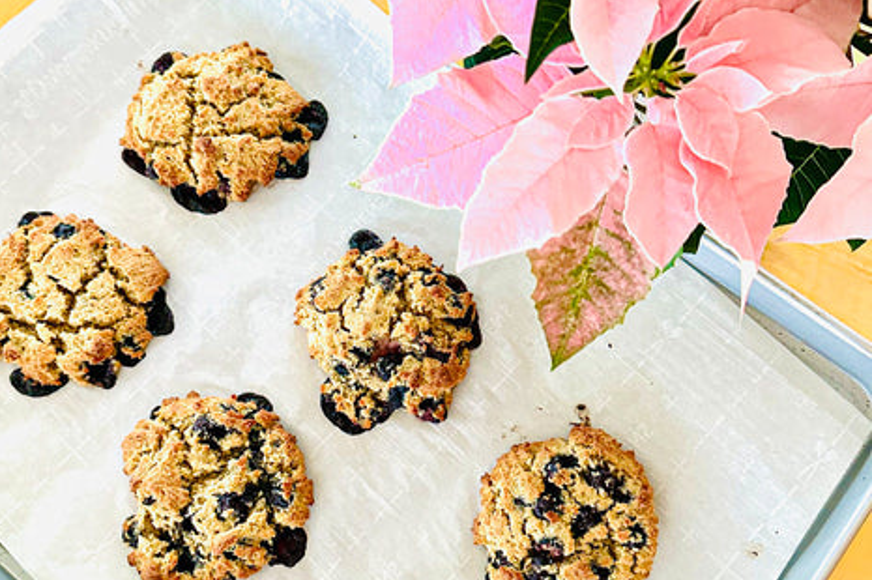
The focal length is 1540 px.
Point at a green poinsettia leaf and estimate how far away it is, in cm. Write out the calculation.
Location: (588, 277)
Edges: (551, 363), (624, 182)
Size in pixels = sqrt((624 - 551)^2 + (363 - 182)^2) = 195 px
Actual size: about 7.3 cm
Depth = focal length * actual size / size in pixels = 1540 * 7.3 / 195 = 57.7 cm
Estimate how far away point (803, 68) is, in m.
0.473
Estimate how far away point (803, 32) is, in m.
0.475
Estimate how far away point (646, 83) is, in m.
0.507
